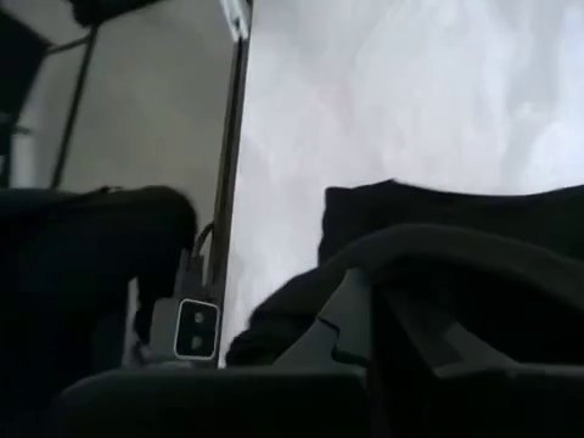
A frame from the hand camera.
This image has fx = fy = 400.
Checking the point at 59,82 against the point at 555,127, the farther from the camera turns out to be the point at 59,82.
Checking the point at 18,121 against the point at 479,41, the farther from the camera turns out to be the point at 18,121.
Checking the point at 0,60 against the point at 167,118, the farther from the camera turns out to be the point at 0,60.
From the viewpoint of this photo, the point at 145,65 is 1.95 metres away.
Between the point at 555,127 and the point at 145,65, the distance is 2.02 metres.
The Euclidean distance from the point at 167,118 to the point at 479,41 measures 1.59 metres.
